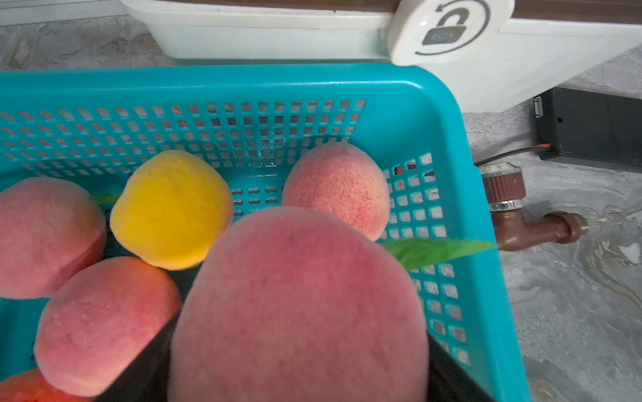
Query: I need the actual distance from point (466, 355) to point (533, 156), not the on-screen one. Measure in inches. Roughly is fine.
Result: 9 in
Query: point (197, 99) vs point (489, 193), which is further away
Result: Point (489, 193)
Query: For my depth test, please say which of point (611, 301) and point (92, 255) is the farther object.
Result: Point (611, 301)
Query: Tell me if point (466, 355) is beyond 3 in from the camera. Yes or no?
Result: Yes
